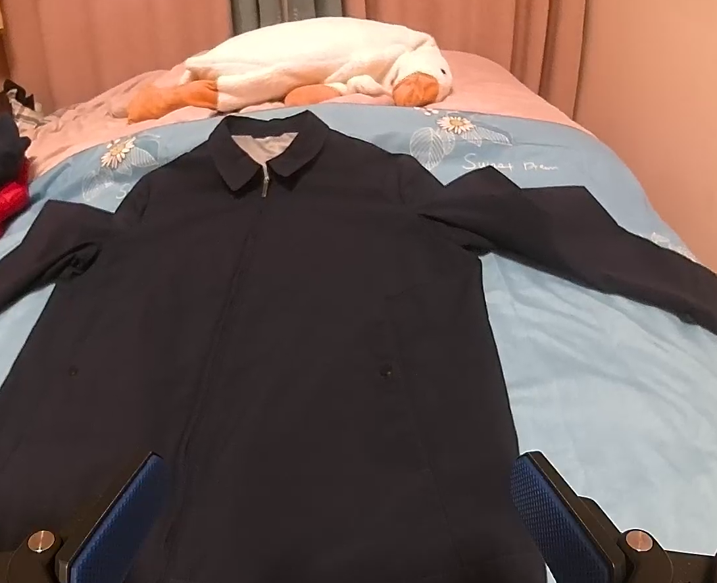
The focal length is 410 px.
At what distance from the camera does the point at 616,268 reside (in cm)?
45.5

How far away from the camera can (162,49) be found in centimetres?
113.1

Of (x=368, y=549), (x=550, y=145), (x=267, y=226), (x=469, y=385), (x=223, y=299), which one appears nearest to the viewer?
(x=368, y=549)

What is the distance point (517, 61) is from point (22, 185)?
1.637 m

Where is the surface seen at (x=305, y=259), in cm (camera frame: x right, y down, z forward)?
(-6.2, -3.8, 46.9)

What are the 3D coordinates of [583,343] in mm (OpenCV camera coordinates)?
(249, 51, 393)

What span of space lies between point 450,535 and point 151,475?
0.237 meters

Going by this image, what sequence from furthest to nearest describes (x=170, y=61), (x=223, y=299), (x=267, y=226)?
(x=170, y=61) > (x=267, y=226) > (x=223, y=299)

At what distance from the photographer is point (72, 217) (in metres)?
0.506

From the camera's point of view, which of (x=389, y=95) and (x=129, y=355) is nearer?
(x=129, y=355)

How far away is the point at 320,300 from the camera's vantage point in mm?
421

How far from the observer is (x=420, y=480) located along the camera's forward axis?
0.282 m

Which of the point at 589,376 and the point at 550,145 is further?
the point at 550,145

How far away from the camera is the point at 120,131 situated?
2.550ft

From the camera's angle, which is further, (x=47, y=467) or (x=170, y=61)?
(x=170, y=61)

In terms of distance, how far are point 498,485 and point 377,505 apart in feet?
0.315

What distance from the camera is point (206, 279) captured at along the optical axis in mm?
450

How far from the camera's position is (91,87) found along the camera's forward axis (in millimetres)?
1151

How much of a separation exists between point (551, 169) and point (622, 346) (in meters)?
0.381

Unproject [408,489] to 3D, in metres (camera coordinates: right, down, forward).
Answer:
(0.039, 0.148, 0.276)

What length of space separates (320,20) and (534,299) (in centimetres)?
76.3

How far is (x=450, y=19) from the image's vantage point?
1.175m

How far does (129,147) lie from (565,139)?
0.847 meters
